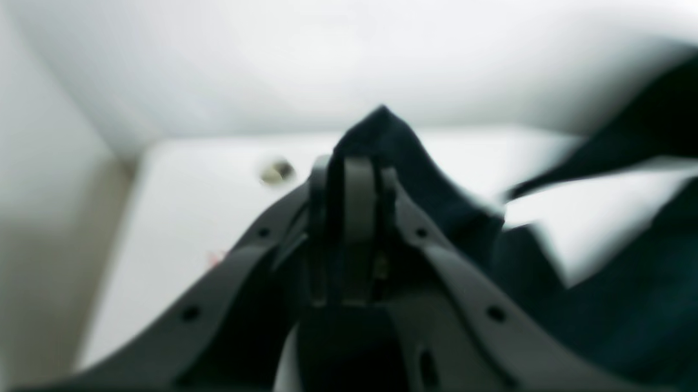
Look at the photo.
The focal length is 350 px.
Which is more close to camera, the spot at (53, 125) or the spot at (196, 306)?
The spot at (196, 306)
the camera and the spot at (551, 104) less than 100 cm apart? True or false?
True
What depth would a depth sensor at the camera report for the spot at (366, 69)? Report lengths in cm.
56.8 cm
